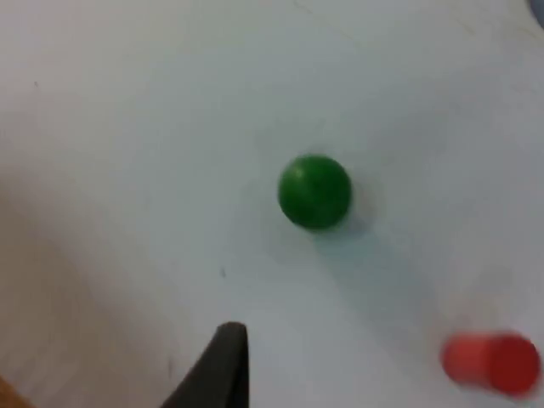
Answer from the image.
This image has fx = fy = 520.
Is the spot at pixel (496, 227) less than 5.9 inches from the camera?

nope

6 inches: is the spot at pixel (412, 160) farther than that from the camera?

yep

Okay, the spot at pixel (196, 333) versus the spot at pixel (506, 65): which one's closer to the camera?

the spot at pixel (196, 333)

For this image, determine the depth of the spot at pixel (140, 355). In inches, please.

12.2 inches

Camera distance of the spot at pixel (305, 293)? In inches, please.

12.8 inches

